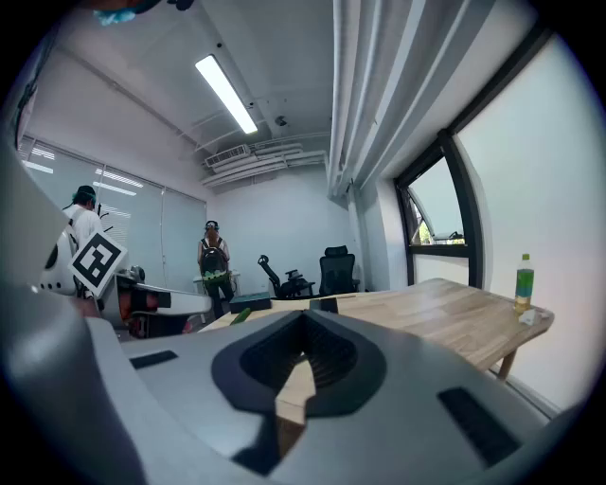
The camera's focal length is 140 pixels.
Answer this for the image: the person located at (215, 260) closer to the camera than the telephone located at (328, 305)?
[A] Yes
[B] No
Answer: B
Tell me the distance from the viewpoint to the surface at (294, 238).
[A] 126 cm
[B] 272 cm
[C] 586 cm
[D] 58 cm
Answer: B
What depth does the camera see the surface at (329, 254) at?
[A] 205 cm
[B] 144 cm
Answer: A
